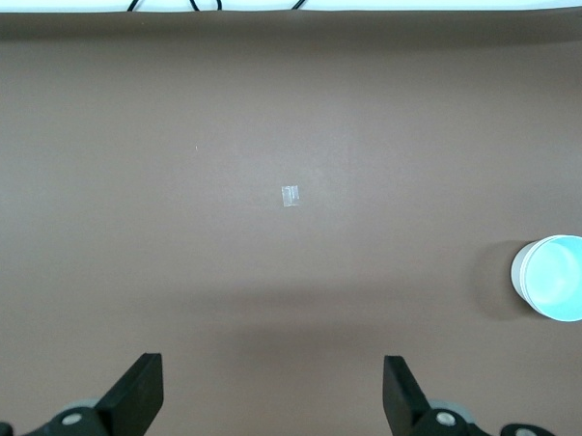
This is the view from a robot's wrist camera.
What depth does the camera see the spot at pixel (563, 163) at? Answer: Looks like 22 in.
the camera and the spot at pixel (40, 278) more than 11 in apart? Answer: yes
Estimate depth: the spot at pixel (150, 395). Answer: About 5 in from the camera.
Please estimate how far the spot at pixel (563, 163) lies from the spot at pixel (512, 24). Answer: My estimate is 9 in.
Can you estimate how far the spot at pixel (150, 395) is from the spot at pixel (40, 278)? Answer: The distance is about 22 in.
